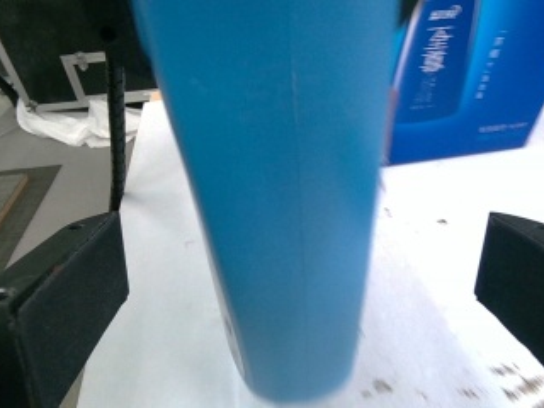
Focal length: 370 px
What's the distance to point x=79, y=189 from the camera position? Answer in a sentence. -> The depth at point x=79, y=189 is 148.0 centimetres.
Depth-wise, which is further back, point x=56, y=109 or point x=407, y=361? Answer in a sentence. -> Depth comparison of point x=56, y=109 and point x=407, y=361: the farther is point x=56, y=109.
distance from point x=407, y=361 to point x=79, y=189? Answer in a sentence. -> Point x=407, y=361 and point x=79, y=189 are 154.3 centimetres apart.
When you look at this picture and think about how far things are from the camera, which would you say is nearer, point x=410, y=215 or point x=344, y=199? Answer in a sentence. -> Weighing point x=410, y=215 against point x=344, y=199 for camera distance, the nearer is point x=344, y=199.
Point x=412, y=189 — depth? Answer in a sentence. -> In camera coordinates, point x=412, y=189 has a depth of 32.0 centimetres.
